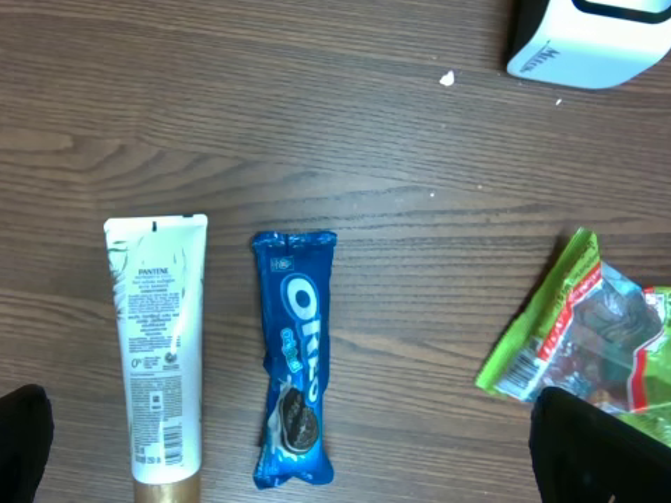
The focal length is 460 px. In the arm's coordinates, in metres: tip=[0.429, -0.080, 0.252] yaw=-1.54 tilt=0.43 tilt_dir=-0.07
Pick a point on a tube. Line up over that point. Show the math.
Tube: at (157, 244)
Going straight down, the gripper lands at: (269, 289)
Error right in the image ≈ -0.083 m
Error up in the image ≈ 0.031 m
Image right, in the arm's axes = (cos(yaw), sin(yaw)) = (cos(-1.54), sin(-1.54)) = (0.031, -1.000)
Image up, in the arm's axes = (-sin(yaw), cos(yaw)) = (1.000, 0.031)
Move = error right × image right + error up × image up = -0.083 × (0.031, -1.000) + 0.031 × (1.000, 0.031) = (0.028, 0.084) m
New position = tip + move = (0.429, -0.080) + (0.028, 0.084) = (0.457, 0.004) m
Distance to move = √(0.028² + 0.084²) = 0.089 m
Lined up before the move (within 0.02 m)? 0.089 ≥ 0.02, so no
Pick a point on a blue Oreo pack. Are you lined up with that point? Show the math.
Blue Oreo pack: at (293, 257)
Going straight down, the gripper lands at: (269, 289)
Error right in the image ≈ 0.018 m
Error up in the image ≈ 0.023 m
Image right, in the arm's axes = (cos(yaw), sin(yaw)) = (cos(-1.54), sin(-1.54)) = (0.031, -1.000)
Image up, in the arm's axes = (-sin(yaw), cos(yaw)) = (1.000, 0.031)
Move = error right × image right + error up × image up = 0.018 × (0.031, -1.000) + 0.023 × (1.000, 0.031) = (0.024, -0.017) m
New position = tip + move = (0.429, -0.080) + (0.024, -0.017) = (0.453, -0.097) m
Distance to move = √(0.024² + (-0.017)²) = 0.029 m
Lined up (within 0.02 m)? 0.029 ≥ 0.02, so no
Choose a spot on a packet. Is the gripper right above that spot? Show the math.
Packet: at (608, 339)
Going straight down, the gripper lands at: (269, 289)
Error right in the image ≈ 0.272 m
Error up in the image ≈ -0.041 m
Image right, in the arm's axes = (cos(yaw), sin(yaw)) = (cos(-1.54), sin(-1.54)) = (0.031, -1.000)
Image up, in the arm's axes = (-sin(yaw), cos(yaw)) = (1.000, 0.031)
Move = error right × image right + error up × image up = 0.272 × (0.031, -1.000) + (-0.041) × (1.000, 0.031) = (-0.033, -0.273) m
New position = tip + move = (0.429, -0.080) + (-0.033, -0.273) = (0.396, -0.353) m
Distance to move = √((-0.033)² + (-0.273)²) = 0.275 m
Lined up (within 0.02 m)? 0.275 ≥ 0.02, so no
